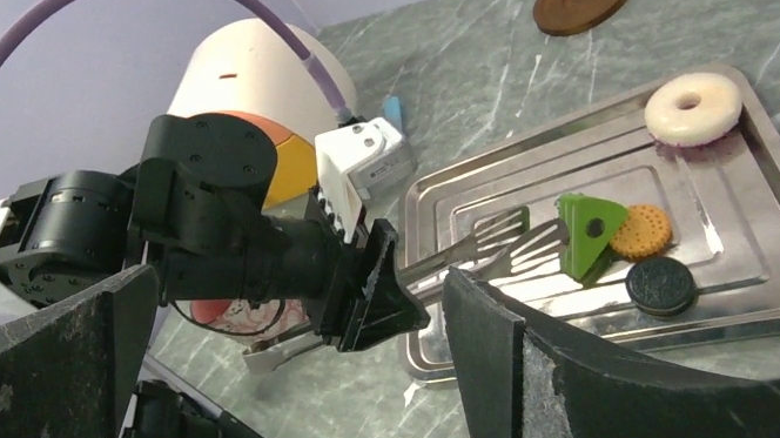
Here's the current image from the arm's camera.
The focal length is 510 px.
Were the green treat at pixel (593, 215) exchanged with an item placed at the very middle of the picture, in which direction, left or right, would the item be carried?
right
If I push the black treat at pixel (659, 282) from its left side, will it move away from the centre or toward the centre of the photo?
away from the centre
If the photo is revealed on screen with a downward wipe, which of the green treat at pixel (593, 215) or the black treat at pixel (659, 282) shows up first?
the green treat
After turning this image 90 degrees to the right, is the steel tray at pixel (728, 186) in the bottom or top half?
bottom
